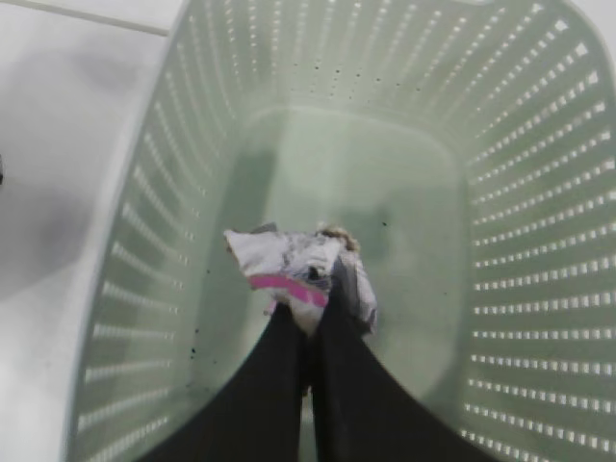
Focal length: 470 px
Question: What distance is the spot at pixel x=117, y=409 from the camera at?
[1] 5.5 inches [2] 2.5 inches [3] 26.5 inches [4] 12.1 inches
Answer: [1] 5.5 inches

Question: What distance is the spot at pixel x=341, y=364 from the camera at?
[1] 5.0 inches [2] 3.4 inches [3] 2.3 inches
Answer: [2] 3.4 inches

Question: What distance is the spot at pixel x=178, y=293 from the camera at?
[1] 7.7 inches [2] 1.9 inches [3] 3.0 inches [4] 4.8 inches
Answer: [1] 7.7 inches

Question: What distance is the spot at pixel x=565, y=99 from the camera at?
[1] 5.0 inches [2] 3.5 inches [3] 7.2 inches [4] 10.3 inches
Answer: [3] 7.2 inches

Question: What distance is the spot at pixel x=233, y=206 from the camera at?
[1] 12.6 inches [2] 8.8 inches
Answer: [2] 8.8 inches

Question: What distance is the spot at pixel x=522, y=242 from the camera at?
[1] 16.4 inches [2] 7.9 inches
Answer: [2] 7.9 inches

